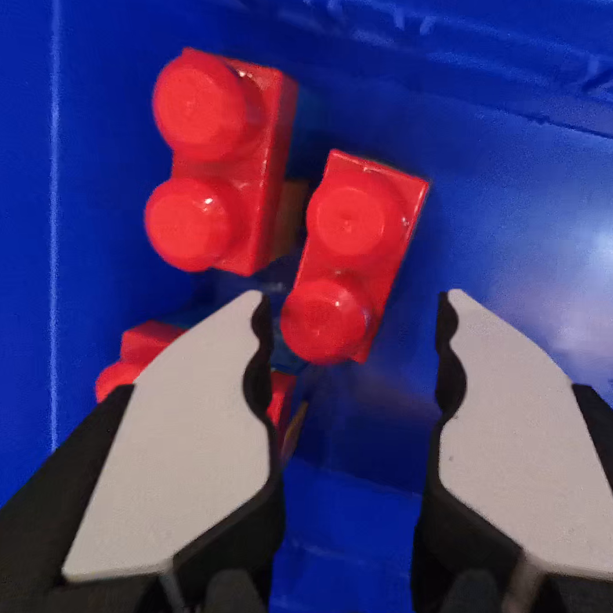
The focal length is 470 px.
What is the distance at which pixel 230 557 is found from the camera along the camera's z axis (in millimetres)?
68

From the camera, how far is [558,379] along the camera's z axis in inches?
3.41

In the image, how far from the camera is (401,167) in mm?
193

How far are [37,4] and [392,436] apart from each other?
0.204m

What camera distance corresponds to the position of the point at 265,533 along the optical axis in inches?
2.82

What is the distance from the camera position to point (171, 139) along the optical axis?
136mm

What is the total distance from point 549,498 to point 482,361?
3.4cm

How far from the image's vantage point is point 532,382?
0.283 feet

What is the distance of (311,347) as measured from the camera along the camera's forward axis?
140mm

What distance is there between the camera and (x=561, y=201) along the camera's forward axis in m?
0.179

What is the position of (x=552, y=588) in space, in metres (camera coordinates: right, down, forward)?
(0.032, 0.037, 0.055)

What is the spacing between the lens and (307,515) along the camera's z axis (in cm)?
21.2

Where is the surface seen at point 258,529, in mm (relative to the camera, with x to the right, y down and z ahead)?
(-7, 34, 70)

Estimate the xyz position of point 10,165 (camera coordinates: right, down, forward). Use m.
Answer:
(-0.077, -0.036, 0.137)
